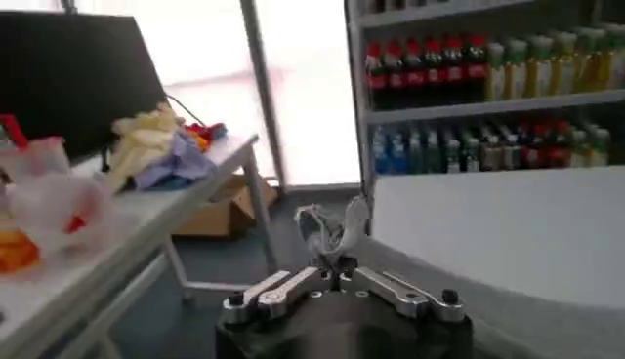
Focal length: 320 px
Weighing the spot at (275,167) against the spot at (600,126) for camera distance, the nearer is the spot at (600,126).
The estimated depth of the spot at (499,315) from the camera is 1.0 ft.
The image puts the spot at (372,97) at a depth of 4.3 ft.
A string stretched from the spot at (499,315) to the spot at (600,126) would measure 4.5 ft.
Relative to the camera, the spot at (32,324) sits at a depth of 1.3 ft.
